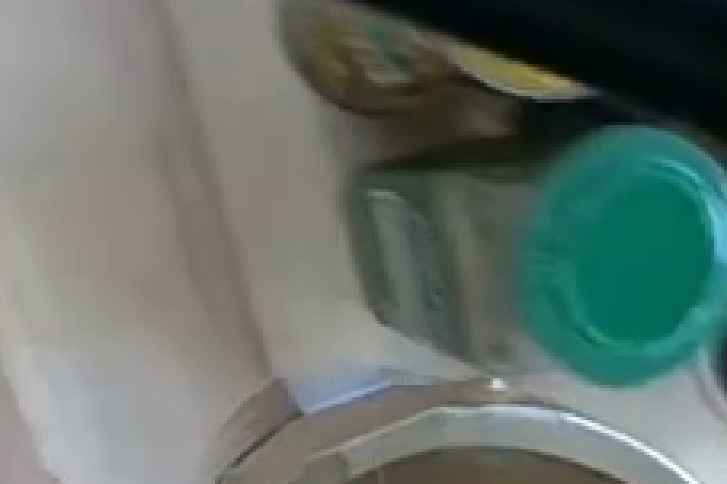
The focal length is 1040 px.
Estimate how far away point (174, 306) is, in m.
0.310
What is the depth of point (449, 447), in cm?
9.1
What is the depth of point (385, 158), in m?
0.270
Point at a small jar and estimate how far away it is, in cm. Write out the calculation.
Location: (549, 251)
Edge pixels: (538, 142), (562, 365)
Apparent size = √((562 − 538)² + (365 − 142)²) = 224 px
Actual size ≈ 4.0 cm
Distance = focal length × actual size ÷ apparent size = 1040 × 4.0 ÷ 224 = 18.6 cm
